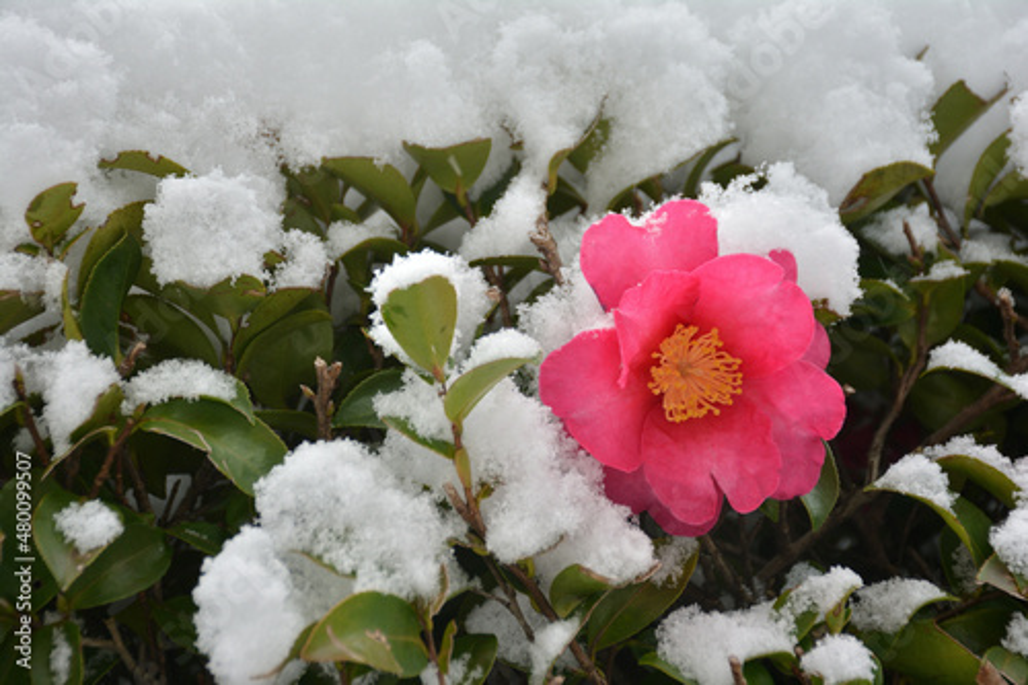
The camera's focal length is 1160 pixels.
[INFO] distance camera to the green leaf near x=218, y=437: 10.2 inches
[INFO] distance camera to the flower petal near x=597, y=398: 9.9 inches
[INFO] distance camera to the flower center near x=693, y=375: 10.2 inches
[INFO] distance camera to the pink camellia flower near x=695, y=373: 10.2 inches
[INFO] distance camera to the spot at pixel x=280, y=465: 10.0 inches
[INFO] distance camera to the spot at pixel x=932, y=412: 13.0 inches
